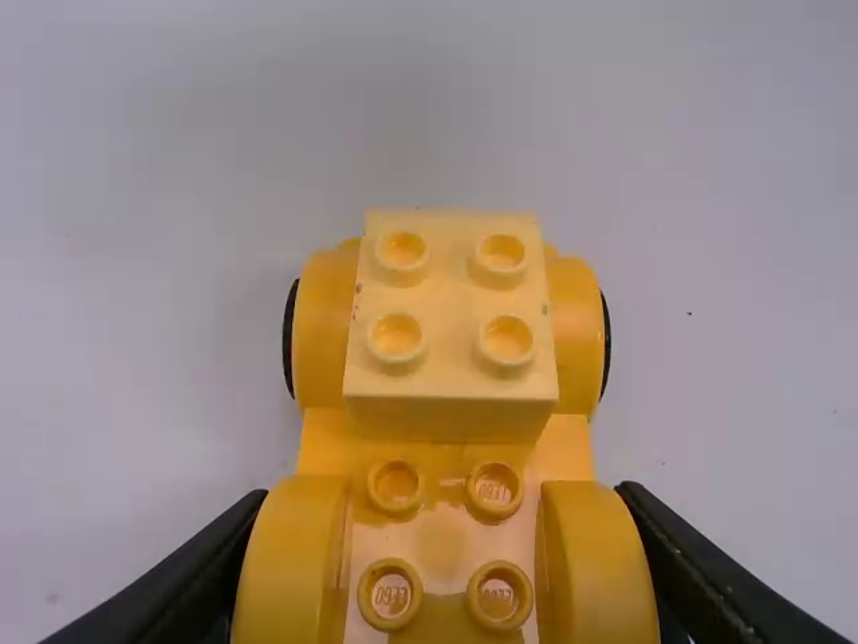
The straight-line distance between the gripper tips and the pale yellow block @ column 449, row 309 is 0.039 m.
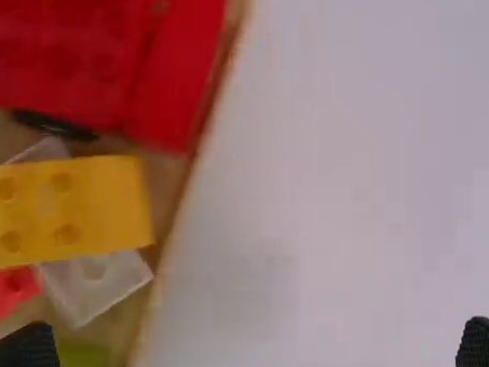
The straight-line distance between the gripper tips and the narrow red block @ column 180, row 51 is 0.099 m.
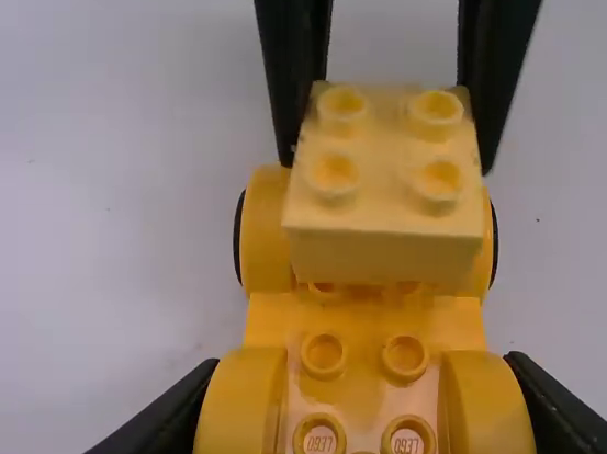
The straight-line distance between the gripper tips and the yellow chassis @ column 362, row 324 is 0.014 m.
